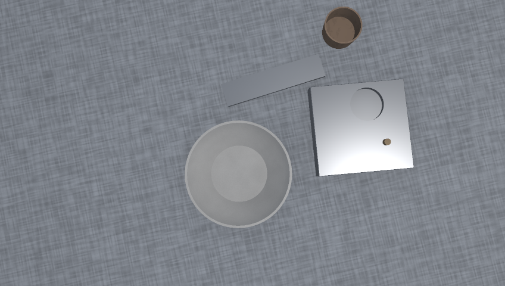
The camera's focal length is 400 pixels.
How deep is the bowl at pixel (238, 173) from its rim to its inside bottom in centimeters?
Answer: 2.5 cm
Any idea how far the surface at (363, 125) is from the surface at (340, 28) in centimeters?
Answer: 10.7 cm
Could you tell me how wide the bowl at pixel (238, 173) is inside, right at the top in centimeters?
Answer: 10.0 cm
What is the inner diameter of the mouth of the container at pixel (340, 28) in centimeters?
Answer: 3.5 cm
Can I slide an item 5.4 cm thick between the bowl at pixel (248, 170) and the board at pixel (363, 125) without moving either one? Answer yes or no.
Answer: no
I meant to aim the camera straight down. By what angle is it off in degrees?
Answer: 4°
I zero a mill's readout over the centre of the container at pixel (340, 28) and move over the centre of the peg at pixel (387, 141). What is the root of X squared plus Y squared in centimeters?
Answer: 12.5 cm
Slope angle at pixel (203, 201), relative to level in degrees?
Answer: 51°
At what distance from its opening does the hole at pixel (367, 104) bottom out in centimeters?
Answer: 0.6 cm
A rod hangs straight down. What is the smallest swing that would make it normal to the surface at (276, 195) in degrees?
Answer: 50°
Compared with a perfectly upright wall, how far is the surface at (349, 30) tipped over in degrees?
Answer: 90°
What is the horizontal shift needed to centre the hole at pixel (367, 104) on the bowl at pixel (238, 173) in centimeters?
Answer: 14.6 cm
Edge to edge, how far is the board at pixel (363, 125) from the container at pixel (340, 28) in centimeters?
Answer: 4.0 cm
